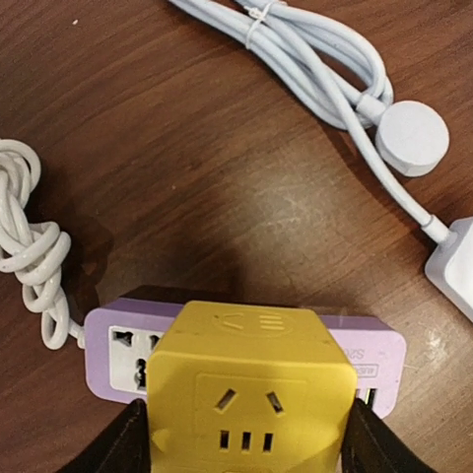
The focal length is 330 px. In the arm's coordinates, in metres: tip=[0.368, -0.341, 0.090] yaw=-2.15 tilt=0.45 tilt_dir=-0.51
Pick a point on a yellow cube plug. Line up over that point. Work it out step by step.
Yellow cube plug: pixel (251, 386)
Going straight down, the gripper lands at: (245, 417)
Offset right in the picture ≈ 0.002 m
Offset up in the picture ≈ 0.016 m
Picture right, in the arm's axes = (cos(yaw), sin(yaw)) = (cos(-2.15), sin(-2.15)) = (-0.547, -0.837)
Picture up, in the arm's axes = (-sin(yaw), cos(yaw)) = (0.837, -0.547)
Move = offset right · picture right + offset up · picture up = 0.002 · (-0.547, -0.837) + 0.016 · (0.837, -0.547) = (0.012, -0.010) m
Goal = tip + move = (0.368, -0.341) + (0.012, -0.010) = (0.380, -0.351) m
Distance to move = √(0.012² + (-0.010)²) = 0.016 m
Lined up before the move (within 0.02 m)? 0.016 < 0.02, so yes
